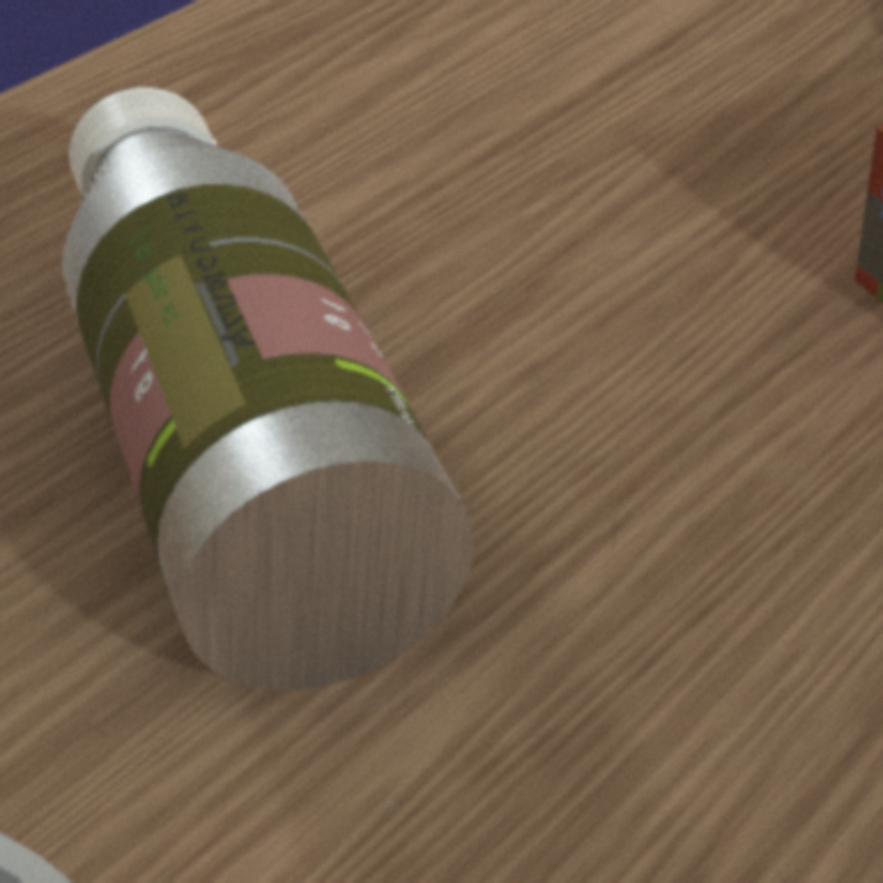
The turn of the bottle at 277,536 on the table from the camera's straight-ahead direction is 17°.
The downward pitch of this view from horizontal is 41°.
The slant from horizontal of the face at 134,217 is 25°.
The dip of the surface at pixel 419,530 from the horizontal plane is 90°.
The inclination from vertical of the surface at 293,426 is 89°.
